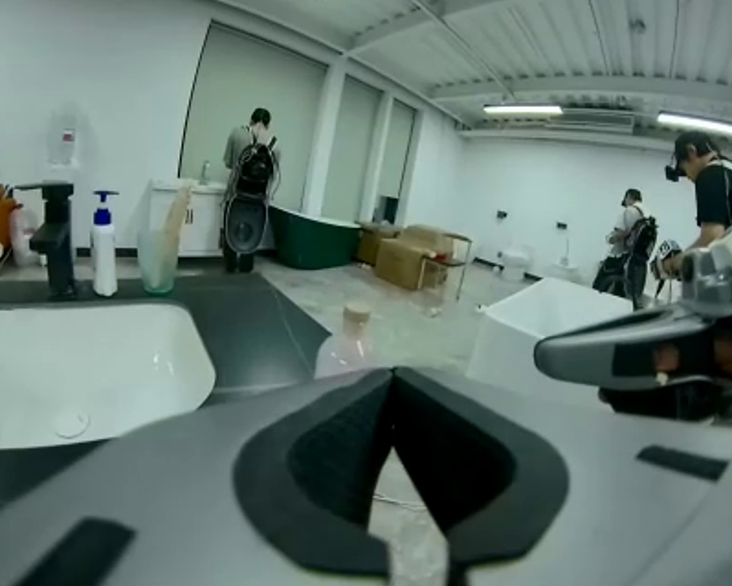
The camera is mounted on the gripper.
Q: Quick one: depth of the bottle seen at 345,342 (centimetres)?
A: It's about 30.0 cm away.
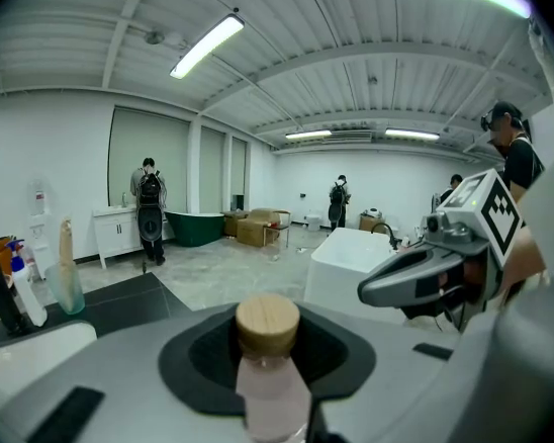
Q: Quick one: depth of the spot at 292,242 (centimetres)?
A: It's about 316.0 cm away.
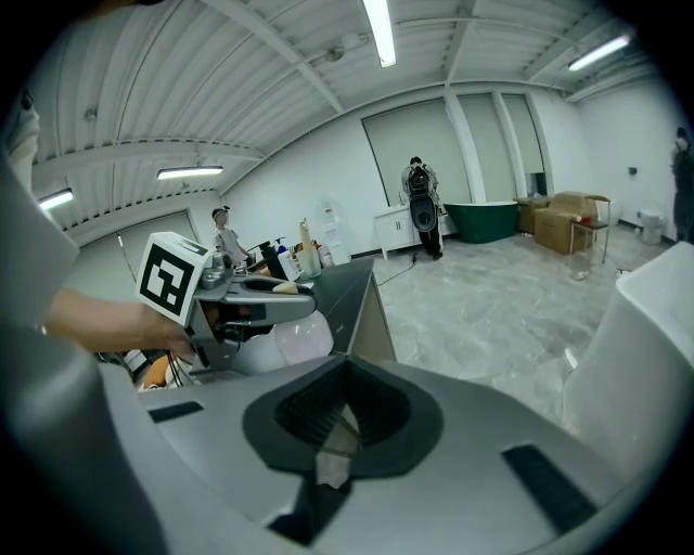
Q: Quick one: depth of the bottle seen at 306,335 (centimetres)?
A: It's about 19.1 cm away.
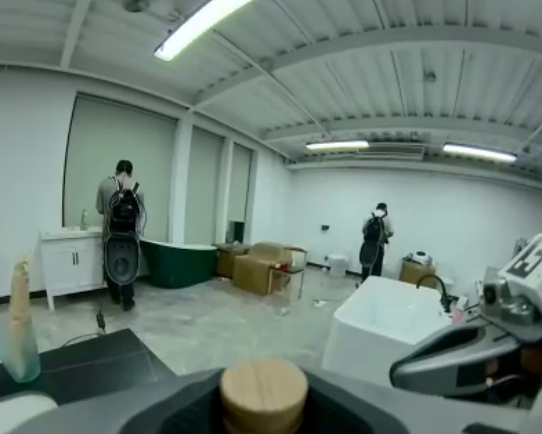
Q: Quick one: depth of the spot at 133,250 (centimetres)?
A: It's about 165.7 cm away.
